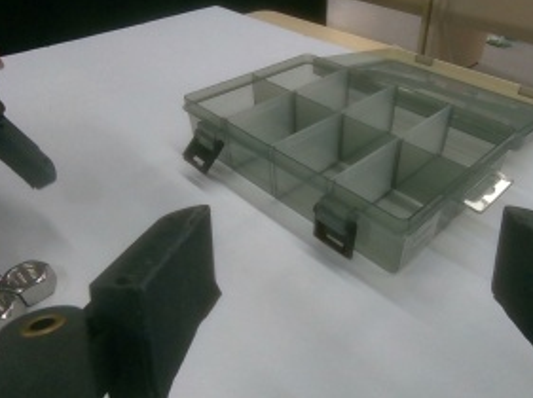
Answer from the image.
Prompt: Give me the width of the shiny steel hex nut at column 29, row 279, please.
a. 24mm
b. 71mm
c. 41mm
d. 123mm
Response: a

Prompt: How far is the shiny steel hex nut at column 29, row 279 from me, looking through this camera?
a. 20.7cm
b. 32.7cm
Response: a

